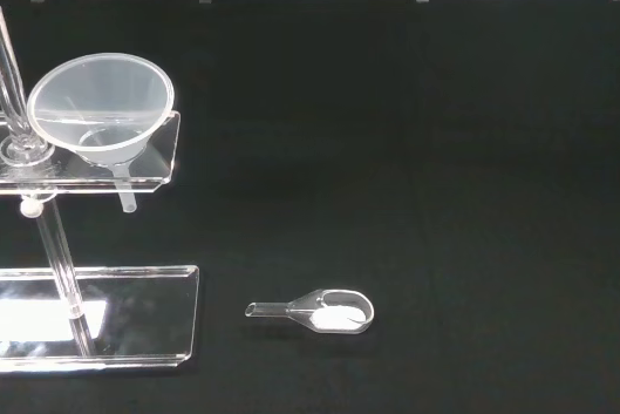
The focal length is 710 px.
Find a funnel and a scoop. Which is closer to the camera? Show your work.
Funnel: at (103, 112), depth ≈ 49.0 cm
Scoop: at (324, 314), depth ≈ 59.5 cm
Depths: 49.0 < 59.5
Answer: funnel
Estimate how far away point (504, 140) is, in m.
0.791
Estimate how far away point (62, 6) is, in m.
0.991
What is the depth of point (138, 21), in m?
0.965
